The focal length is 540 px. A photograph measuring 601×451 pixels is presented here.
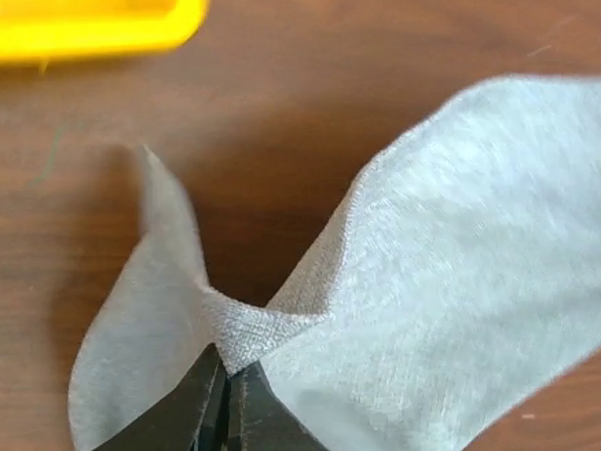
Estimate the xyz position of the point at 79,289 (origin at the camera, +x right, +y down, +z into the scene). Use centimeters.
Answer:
(-11.3, 3.2, 26.3)

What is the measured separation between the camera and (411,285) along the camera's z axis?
28.5 cm

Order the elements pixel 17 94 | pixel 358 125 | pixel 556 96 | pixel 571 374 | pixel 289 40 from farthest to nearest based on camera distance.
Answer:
pixel 571 374 → pixel 358 125 → pixel 289 40 → pixel 556 96 → pixel 17 94

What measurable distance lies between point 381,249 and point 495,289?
7.1 centimetres

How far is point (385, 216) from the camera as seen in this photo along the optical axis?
0.269 meters

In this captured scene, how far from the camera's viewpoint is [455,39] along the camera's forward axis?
36.7cm

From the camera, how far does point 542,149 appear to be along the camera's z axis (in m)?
0.275

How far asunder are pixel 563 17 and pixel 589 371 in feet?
0.934

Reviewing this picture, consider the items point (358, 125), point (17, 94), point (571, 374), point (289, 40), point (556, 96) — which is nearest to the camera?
point (17, 94)

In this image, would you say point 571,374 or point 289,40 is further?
point 571,374

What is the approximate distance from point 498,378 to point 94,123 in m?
0.258

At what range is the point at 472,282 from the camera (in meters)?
0.292

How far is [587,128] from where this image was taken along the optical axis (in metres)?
0.279

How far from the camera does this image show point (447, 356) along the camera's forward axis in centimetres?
29.9

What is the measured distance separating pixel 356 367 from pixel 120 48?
0.626ft

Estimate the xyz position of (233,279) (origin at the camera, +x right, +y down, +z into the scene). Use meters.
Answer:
(-0.039, 0.031, 0.303)

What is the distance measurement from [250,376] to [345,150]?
0.769 feet

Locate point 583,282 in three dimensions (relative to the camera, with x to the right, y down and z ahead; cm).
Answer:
(15.0, 3.1, 29.2)

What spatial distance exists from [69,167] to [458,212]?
0.641 feet

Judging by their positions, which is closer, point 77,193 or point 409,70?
point 77,193

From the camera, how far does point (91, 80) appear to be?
0.857 ft

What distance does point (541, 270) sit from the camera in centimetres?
29.2

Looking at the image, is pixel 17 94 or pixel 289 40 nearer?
pixel 17 94
